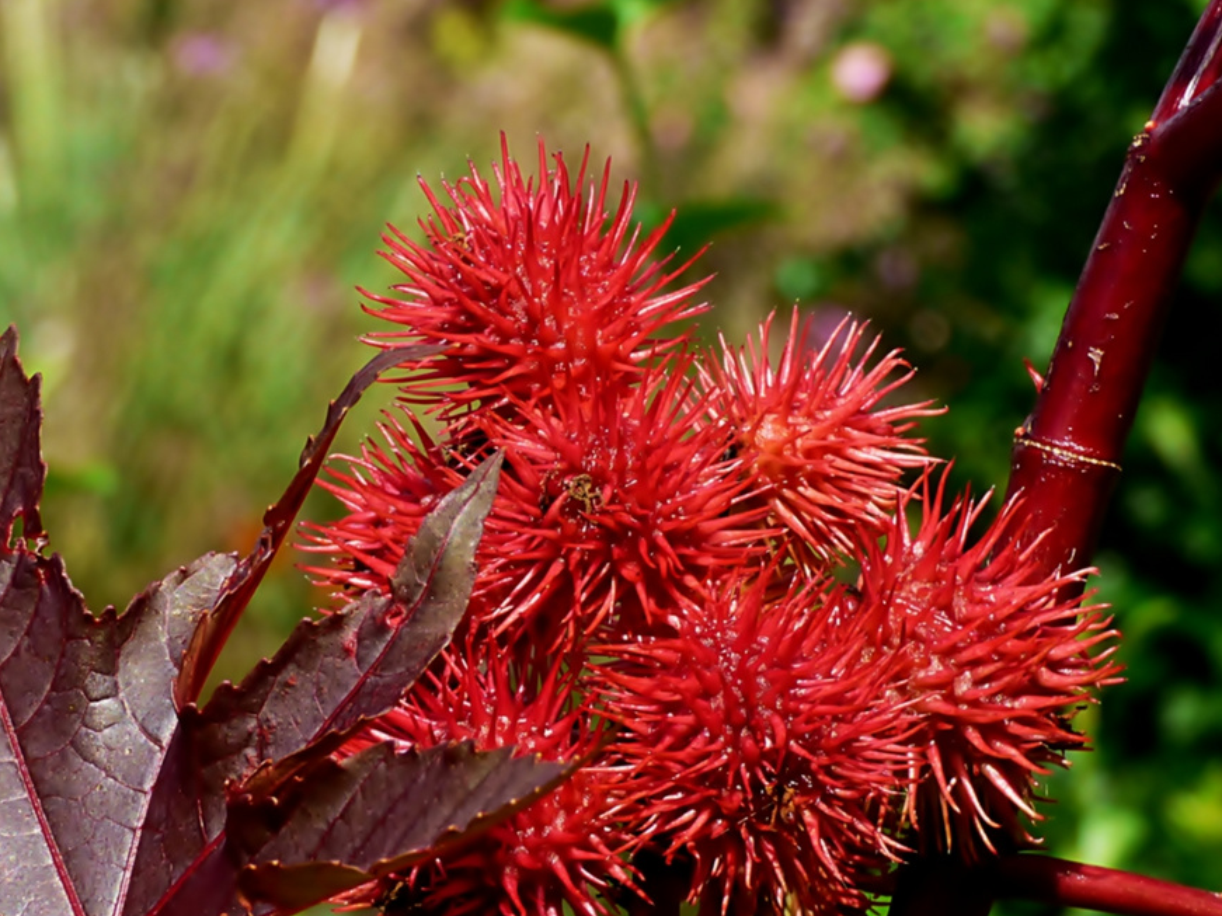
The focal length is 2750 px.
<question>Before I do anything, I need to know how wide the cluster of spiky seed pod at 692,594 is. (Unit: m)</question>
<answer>0.081 meters</answer>
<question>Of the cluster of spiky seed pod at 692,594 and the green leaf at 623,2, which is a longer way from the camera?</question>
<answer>The green leaf</answer>
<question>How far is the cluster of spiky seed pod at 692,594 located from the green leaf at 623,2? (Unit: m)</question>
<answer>0.371 meters</answer>
